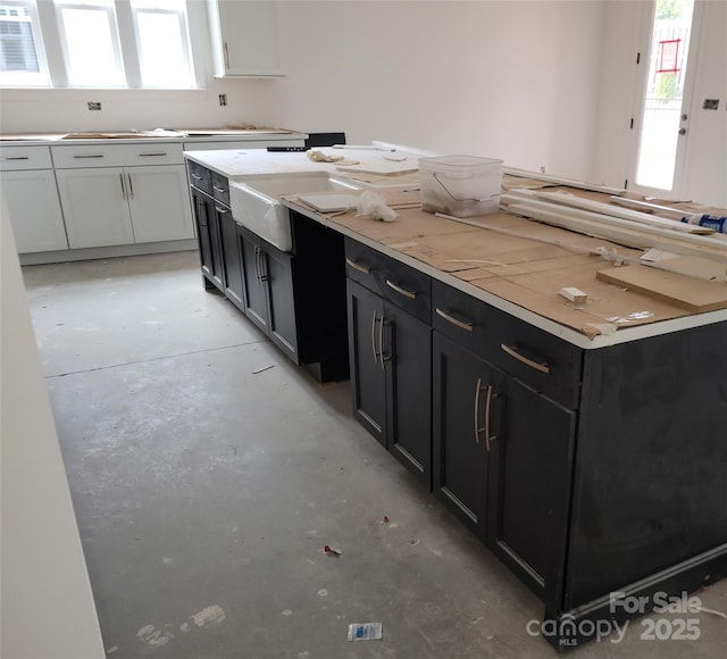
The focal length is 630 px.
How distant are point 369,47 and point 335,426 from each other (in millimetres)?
4722

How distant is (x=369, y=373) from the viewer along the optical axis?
2.36 meters

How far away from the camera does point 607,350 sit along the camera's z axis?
1.31 metres

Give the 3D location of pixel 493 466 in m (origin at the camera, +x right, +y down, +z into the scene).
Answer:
(0.35, 0.37, 1.68)

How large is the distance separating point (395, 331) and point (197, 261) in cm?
351

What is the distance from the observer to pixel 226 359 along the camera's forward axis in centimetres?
332

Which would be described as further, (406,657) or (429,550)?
(429,550)

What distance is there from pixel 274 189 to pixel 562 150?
17.0ft

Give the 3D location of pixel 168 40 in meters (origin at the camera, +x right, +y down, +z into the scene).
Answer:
(-1.73, -2.57, 5.60)

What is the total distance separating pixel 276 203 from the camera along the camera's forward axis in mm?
2740

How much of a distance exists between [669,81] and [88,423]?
20.1 ft

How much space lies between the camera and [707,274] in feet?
5.00

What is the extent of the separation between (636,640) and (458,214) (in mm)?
1480

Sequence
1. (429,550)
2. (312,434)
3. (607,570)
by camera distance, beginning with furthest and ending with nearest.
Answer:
(312,434), (429,550), (607,570)

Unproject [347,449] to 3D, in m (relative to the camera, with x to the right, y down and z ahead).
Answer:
(-0.06, 0.47, 2.48)

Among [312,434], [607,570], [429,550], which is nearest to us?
[607,570]

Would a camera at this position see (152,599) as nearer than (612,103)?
Yes

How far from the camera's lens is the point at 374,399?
2361mm

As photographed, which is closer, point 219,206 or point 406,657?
point 406,657

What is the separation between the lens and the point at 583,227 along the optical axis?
80.4 inches

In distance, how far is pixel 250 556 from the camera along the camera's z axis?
192 centimetres

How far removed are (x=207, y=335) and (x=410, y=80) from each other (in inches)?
158

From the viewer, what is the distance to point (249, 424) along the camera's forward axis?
8.79ft
